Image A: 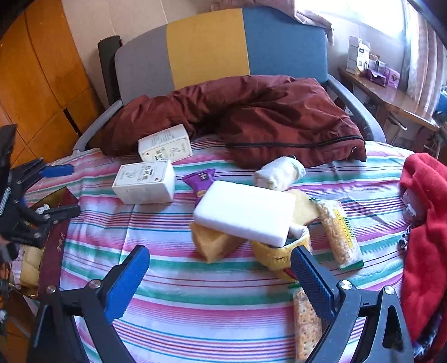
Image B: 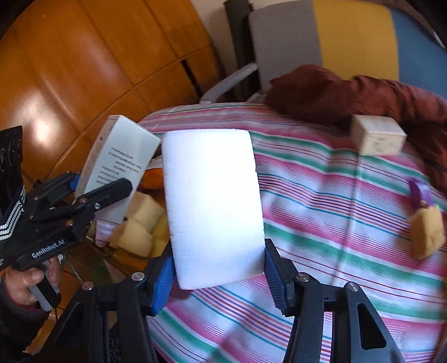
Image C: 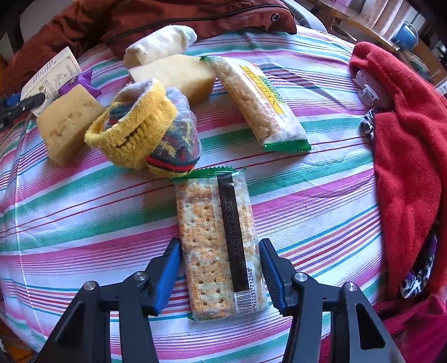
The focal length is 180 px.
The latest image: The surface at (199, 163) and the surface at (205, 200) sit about 35 mm from each other.
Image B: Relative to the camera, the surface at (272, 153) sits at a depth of 307 mm.
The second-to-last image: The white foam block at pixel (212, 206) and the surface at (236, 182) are 20 mm apart.
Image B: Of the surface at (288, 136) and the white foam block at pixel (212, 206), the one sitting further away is the surface at (288, 136).
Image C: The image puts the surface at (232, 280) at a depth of 98 mm.
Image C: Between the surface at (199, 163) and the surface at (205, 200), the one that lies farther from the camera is the surface at (199, 163).
